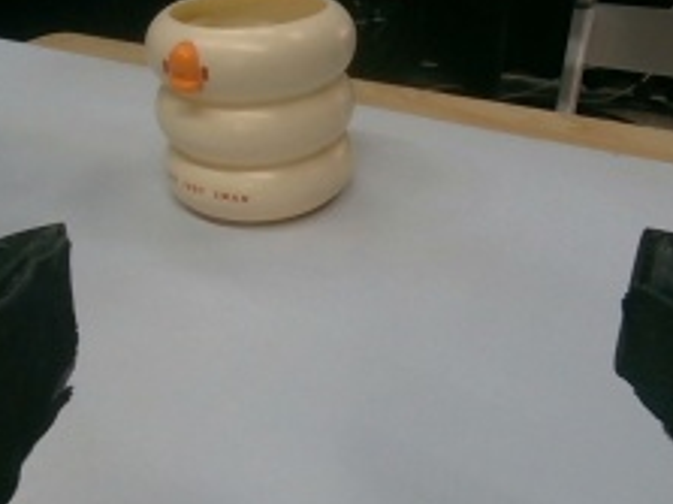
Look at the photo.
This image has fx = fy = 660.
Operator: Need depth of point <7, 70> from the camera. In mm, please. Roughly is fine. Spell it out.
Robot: five hundred forty-one millimetres
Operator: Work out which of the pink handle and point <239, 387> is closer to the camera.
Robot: no pink handle in this image
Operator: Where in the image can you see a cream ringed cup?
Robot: <255, 110>
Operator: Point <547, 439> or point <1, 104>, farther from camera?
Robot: point <1, 104>
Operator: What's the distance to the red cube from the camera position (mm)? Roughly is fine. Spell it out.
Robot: no red cube visible
